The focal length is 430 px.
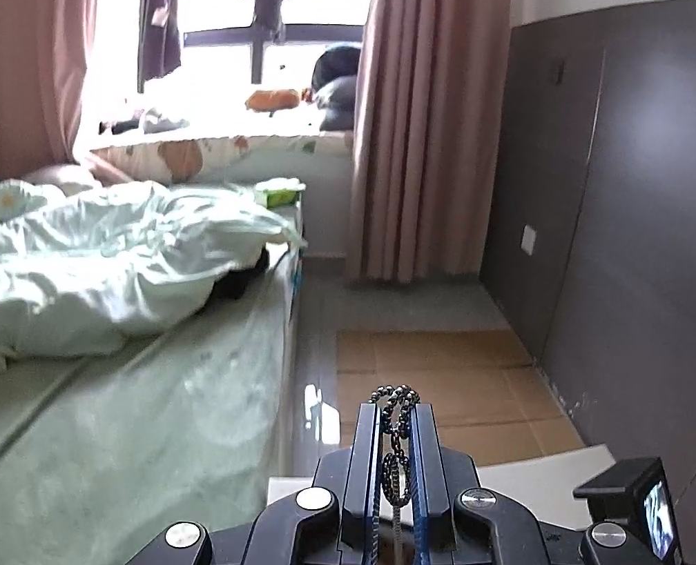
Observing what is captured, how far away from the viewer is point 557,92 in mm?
1158

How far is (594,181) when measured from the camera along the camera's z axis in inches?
39.40

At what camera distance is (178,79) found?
2311 mm

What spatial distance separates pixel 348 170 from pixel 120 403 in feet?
4.542

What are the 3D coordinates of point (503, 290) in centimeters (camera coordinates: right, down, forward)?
(62.4, 2.7, 163.3)

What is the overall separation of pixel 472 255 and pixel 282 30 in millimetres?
1502

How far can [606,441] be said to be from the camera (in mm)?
899

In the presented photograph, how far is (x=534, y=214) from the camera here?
1.368m

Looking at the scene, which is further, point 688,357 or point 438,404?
point 438,404

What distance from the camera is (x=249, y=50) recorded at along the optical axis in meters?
2.296

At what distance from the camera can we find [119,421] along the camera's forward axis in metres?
0.501

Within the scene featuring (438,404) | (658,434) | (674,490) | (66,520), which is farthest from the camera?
(438,404)

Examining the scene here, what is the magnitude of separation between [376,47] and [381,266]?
0.884m

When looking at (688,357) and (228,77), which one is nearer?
(688,357)

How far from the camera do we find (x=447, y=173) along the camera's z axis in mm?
1647

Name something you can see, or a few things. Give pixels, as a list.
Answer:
- dark metal chain [398, 448]

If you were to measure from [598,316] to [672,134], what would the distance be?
20.67 inches

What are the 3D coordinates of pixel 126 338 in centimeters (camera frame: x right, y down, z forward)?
(-38.6, 9.1, 66.1)
